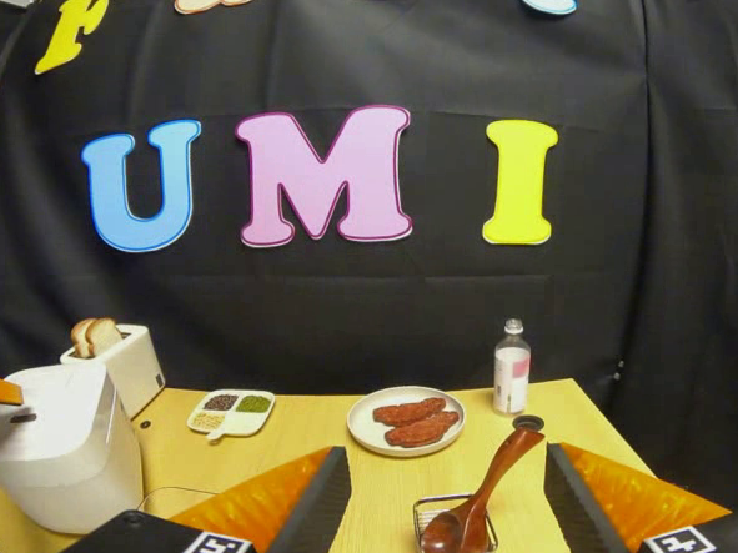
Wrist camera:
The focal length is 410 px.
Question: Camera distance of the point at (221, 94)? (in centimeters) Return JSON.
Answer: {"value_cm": 72.6}

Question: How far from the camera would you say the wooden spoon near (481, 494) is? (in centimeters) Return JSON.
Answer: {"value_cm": 31.6}

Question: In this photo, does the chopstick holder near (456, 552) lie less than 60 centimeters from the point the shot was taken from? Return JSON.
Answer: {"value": true}

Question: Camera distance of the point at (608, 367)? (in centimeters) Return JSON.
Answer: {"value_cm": 87.4}

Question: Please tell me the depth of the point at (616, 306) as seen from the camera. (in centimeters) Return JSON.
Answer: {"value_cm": 84.8}

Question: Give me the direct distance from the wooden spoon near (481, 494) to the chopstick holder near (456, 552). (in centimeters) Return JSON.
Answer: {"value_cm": 7.2}

